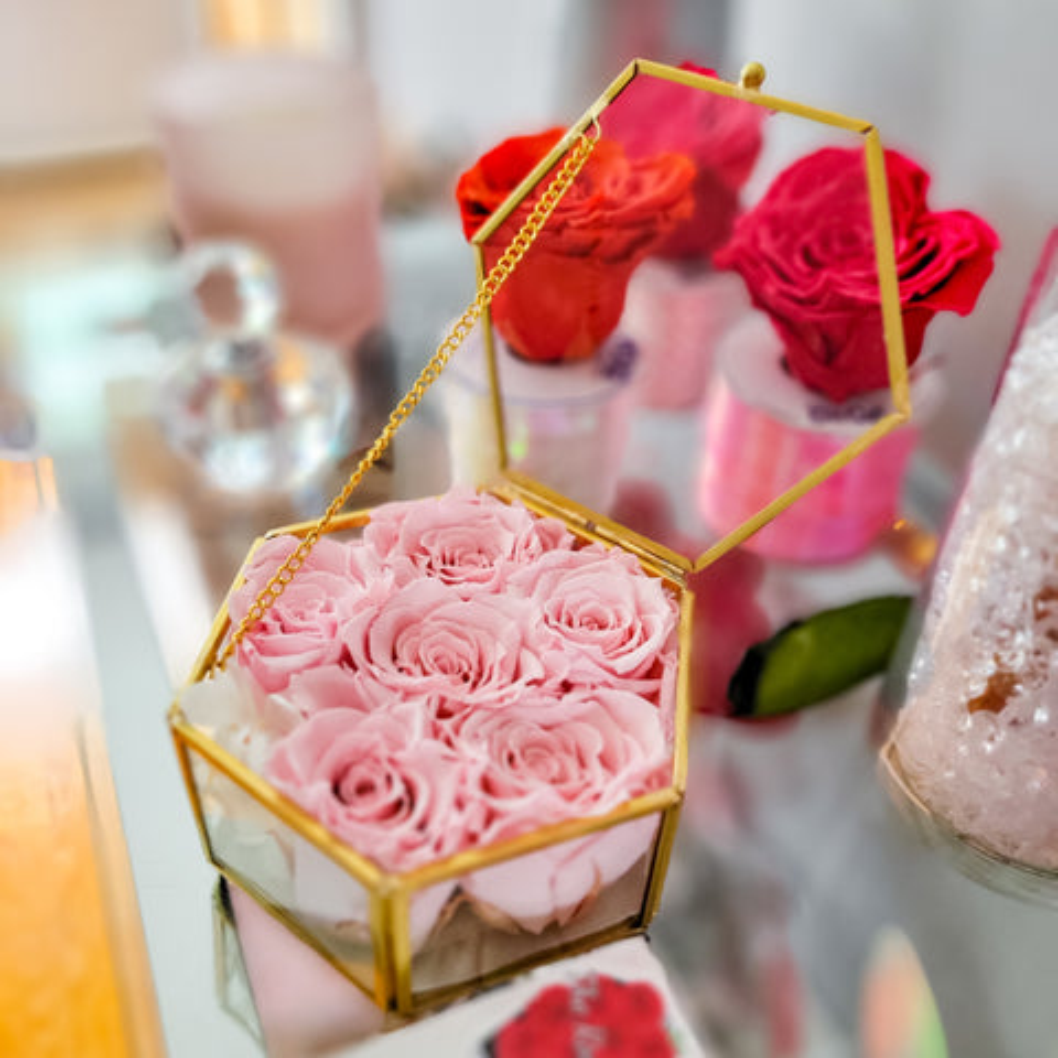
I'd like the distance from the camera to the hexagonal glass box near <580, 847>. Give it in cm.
33.6 cm, roughly.
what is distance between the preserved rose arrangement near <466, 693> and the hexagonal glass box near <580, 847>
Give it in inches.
Around 1.5 in, point to point.
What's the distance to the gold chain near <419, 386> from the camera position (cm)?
The depth is 38.2 cm.
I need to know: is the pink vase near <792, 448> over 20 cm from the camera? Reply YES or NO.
YES
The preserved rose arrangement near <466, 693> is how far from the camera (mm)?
Looks like 347 mm.
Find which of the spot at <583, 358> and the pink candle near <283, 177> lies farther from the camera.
The farther one is the pink candle near <283, 177>.
